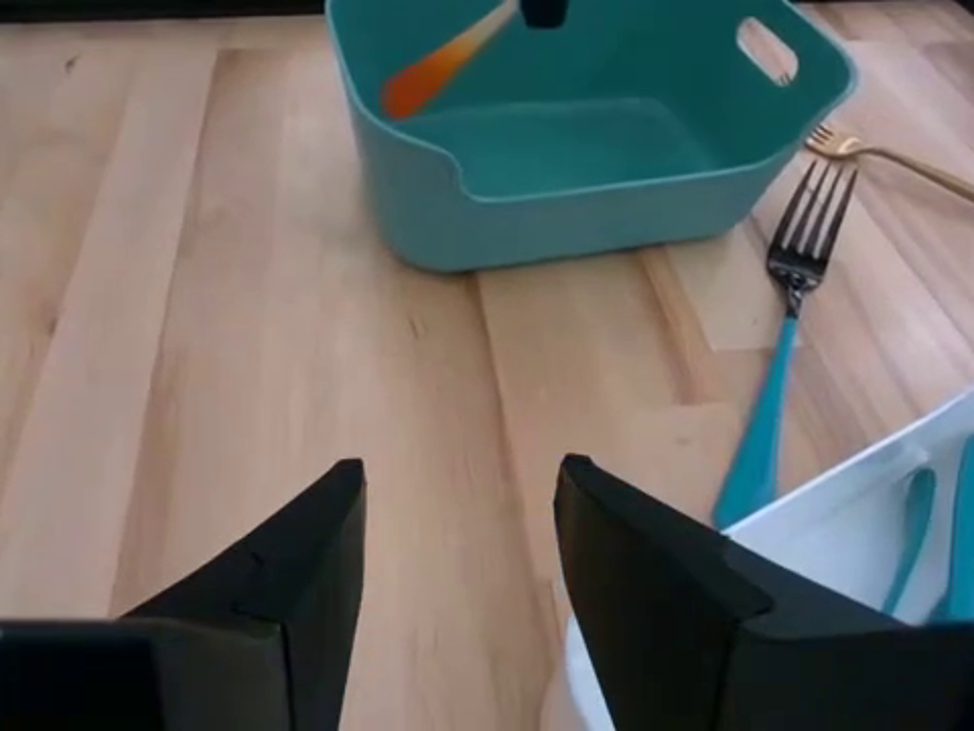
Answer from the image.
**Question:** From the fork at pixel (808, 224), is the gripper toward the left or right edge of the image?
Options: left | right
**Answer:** left

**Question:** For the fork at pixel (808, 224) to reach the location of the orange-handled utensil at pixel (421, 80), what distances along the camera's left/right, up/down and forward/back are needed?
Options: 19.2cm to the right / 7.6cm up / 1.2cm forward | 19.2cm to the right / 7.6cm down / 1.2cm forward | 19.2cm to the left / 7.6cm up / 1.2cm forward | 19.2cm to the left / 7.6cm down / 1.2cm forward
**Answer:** 19.2cm to the left / 7.6cm up / 1.2cm forward

